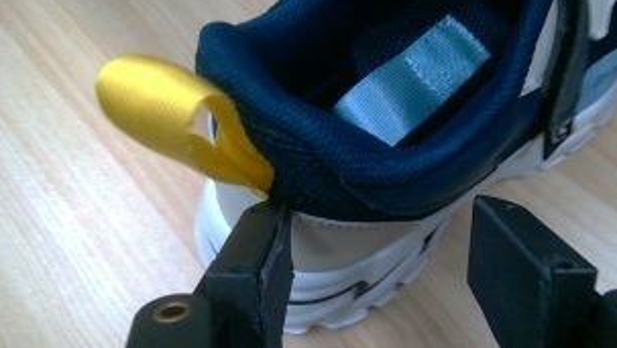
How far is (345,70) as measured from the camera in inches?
5.66

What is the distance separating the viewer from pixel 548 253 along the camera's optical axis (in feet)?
0.227

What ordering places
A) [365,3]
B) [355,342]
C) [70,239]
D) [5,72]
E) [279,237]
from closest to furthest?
[279,237], [365,3], [355,342], [70,239], [5,72]

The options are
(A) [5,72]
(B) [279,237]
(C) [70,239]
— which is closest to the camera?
(B) [279,237]

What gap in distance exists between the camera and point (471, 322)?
158mm

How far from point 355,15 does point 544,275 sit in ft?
0.330

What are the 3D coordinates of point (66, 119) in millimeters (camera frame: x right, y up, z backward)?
(-111, 25, -214)

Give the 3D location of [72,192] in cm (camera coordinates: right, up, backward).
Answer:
(-10.1, -0.8, -19.8)

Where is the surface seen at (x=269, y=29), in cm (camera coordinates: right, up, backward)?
(-1.0, 3.9, -12.3)

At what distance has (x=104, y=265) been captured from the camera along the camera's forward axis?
183 mm

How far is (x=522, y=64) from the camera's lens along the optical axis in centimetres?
10.9

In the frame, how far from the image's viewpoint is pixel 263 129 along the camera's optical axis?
0.086 metres

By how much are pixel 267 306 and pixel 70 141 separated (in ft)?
0.566

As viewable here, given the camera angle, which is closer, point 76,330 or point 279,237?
point 279,237

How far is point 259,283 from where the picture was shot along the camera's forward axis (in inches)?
2.73

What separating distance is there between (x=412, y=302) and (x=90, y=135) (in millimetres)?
159

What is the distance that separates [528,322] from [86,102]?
0.210 m

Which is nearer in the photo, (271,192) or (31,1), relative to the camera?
(271,192)

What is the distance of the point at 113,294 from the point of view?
0.178m

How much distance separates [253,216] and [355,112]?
56mm

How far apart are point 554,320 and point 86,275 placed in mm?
174

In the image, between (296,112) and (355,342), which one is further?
(355,342)

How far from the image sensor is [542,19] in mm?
108
